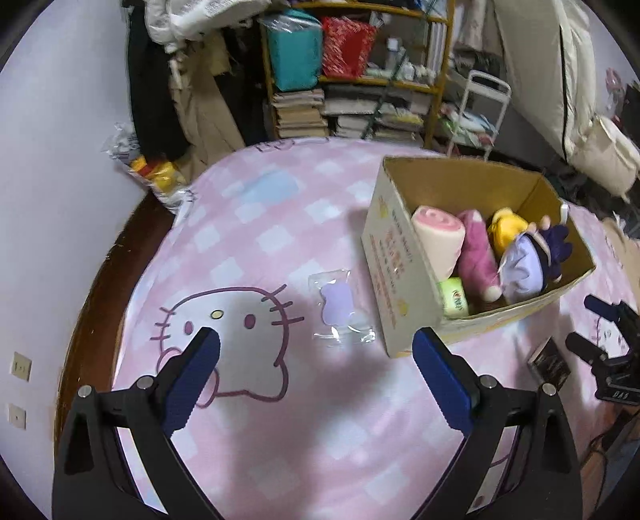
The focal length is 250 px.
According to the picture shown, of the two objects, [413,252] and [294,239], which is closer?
[413,252]

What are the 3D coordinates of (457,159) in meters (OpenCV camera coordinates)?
(0.132, -0.095, 0.190)

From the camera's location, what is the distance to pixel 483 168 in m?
0.199

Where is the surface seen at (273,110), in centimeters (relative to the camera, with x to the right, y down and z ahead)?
(-17.1, -60.0, 84.6)

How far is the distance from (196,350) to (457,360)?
0.103 meters

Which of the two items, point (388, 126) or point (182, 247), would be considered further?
point (388, 126)

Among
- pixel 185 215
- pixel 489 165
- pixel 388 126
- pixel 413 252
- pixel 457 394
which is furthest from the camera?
pixel 388 126

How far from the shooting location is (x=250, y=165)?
401 mm

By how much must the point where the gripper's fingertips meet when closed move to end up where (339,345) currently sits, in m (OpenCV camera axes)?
(0.021, 0.042, 0.084)

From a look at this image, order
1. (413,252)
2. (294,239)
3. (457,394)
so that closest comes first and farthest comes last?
1. (457,394)
2. (413,252)
3. (294,239)

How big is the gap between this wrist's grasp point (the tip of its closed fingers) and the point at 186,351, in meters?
0.070

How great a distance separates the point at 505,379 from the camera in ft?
0.599

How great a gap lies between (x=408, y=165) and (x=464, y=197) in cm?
9.4

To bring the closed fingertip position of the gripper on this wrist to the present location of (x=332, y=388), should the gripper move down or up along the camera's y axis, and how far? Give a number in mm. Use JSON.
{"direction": "down", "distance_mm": 76}

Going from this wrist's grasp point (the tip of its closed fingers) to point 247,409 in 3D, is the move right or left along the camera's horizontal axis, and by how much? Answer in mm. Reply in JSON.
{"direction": "left", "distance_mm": 61}

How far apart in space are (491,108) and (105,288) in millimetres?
1913

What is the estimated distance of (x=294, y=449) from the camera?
0.163 metres

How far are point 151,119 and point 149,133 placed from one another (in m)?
0.051

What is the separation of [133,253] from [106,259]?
14.5cm

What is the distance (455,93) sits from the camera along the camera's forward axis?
29.20 inches

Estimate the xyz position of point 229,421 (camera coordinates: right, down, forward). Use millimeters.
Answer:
(-78, 144, 177)

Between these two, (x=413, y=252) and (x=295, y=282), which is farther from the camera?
(x=295, y=282)

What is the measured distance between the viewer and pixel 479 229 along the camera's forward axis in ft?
0.679

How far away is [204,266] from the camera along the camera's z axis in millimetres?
279

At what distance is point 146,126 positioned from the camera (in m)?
0.603

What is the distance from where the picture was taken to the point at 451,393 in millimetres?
68

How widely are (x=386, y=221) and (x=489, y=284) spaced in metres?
0.122
